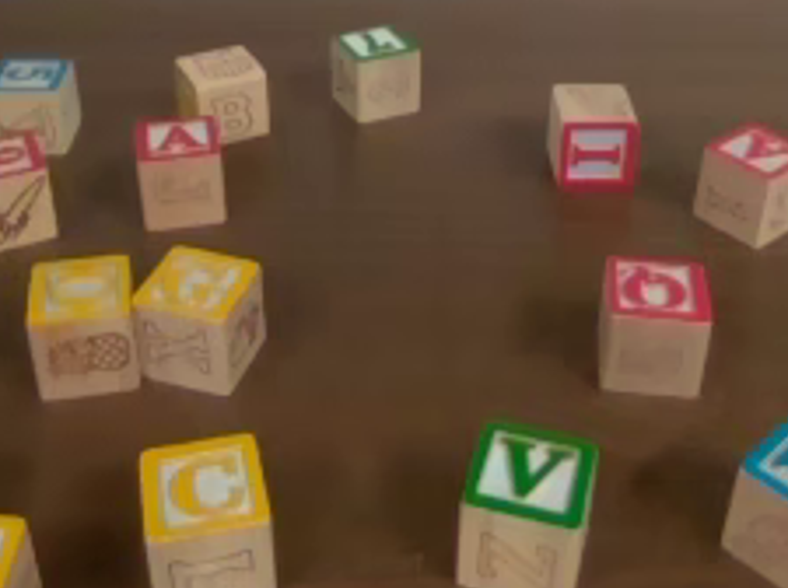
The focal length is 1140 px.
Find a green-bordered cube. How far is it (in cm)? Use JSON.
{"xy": [523, 512], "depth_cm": 27.6}
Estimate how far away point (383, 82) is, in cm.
49.1
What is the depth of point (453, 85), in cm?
52.9
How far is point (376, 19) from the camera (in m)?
0.589
